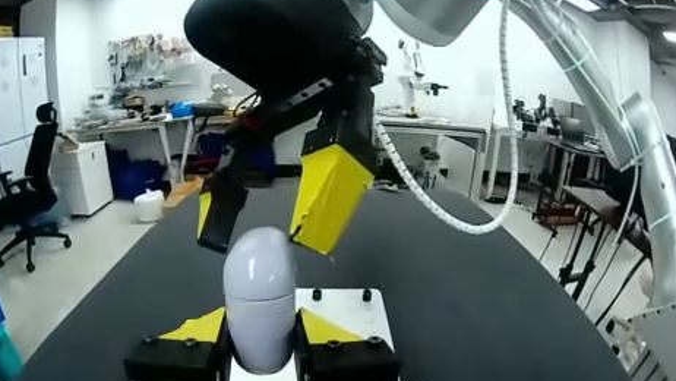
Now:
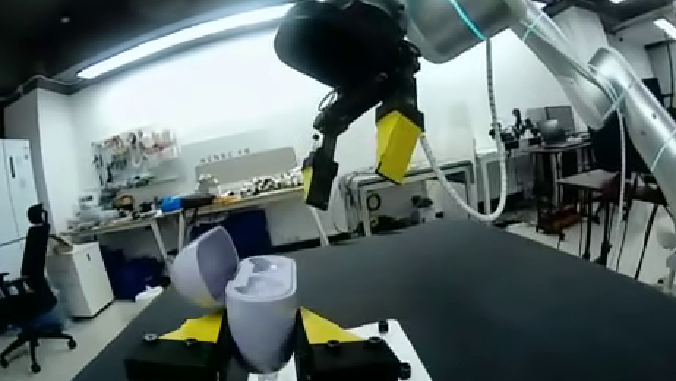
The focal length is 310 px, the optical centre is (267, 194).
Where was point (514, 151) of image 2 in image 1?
[530, 134]
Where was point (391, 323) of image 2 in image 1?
[374, 292]
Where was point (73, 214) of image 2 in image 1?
[82, 112]
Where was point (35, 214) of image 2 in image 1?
[44, 113]
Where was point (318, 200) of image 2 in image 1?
moved
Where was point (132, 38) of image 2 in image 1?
out of view
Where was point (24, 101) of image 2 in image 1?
[42, 0]
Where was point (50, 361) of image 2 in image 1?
[45, 260]
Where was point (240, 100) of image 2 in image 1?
hidden
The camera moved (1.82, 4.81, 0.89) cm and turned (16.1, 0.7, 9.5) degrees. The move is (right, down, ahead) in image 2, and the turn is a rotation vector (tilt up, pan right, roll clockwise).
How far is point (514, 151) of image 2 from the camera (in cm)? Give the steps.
In image 1: (530, 134)
Lens distortion: too large to triangulate
Estimated depth ≈ 227.9 cm
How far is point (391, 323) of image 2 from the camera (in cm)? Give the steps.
In image 1: (374, 292)
Lens distortion: too large to triangulate
Estimated depth ≈ 29.7 cm
